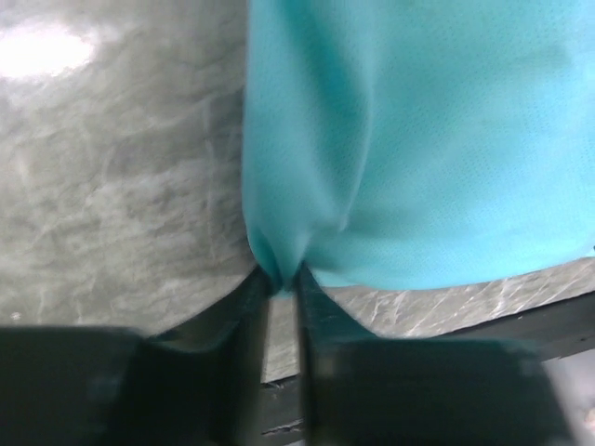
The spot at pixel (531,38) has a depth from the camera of 101 millimetres.
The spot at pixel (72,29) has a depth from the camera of 78 millimetres.
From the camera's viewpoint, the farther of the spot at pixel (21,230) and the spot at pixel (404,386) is the spot at pixel (21,230).
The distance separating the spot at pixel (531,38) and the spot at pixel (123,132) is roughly 116 millimetres.
